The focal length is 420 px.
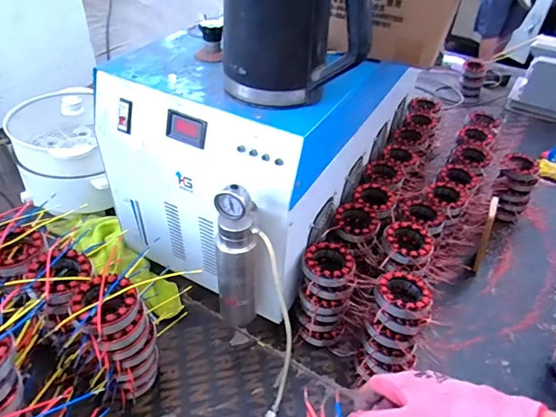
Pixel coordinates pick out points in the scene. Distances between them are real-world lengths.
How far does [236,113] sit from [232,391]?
456 millimetres

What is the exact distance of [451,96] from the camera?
5.192 feet

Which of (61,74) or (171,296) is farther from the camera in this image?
(61,74)

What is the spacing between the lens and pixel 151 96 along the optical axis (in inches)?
24.37

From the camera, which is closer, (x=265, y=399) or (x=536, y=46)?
(x=265, y=399)

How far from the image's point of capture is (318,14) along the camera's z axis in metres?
0.524

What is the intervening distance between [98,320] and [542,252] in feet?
3.149

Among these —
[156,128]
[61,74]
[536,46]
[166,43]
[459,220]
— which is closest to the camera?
[156,128]

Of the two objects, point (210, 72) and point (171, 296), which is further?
point (171, 296)

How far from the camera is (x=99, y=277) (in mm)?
590

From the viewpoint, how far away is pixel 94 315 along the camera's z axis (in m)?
0.548

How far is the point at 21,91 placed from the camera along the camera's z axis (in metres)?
1.118

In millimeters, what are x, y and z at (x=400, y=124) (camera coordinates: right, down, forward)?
(313, -215, 1075)

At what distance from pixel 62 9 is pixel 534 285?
1366mm

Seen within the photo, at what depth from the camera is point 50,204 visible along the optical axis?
3.211 feet

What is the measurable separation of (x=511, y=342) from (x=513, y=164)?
1.384 ft

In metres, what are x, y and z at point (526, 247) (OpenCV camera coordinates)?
(0.587, 0.093, 0.991)

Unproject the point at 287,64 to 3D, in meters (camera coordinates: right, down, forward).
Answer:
(0.012, -0.191, 0.557)

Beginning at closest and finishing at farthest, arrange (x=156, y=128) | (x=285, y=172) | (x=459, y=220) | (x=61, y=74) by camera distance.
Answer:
(x=285, y=172) < (x=156, y=128) < (x=459, y=220) < (x=61, y=74)

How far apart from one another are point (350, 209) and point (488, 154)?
41.9cm

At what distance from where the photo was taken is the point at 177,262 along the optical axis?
31.55 inches

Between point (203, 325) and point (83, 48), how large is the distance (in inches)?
36.36

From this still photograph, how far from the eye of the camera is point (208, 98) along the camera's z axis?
59.9 centimetres
